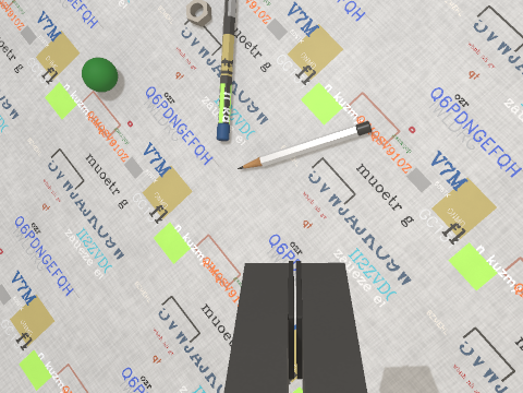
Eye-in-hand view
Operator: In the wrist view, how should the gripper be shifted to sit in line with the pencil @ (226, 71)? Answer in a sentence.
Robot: The offset is 57 mm left and 12 mm up.
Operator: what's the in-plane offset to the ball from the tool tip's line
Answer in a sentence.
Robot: That's 166 mm left and 8 mm up.
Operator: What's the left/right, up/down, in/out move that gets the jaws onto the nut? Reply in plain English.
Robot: 88 mm left, 57 mm up and 327 mm forward in the gripper frame.
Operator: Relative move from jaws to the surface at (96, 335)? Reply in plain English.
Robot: 175 mm left, 202 mm down and 206 mm forward from the fingertips.
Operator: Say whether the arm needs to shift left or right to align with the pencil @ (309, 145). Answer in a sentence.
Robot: Pretty sure it's right.
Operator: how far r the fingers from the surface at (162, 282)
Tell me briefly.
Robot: Roughly 290 mm.
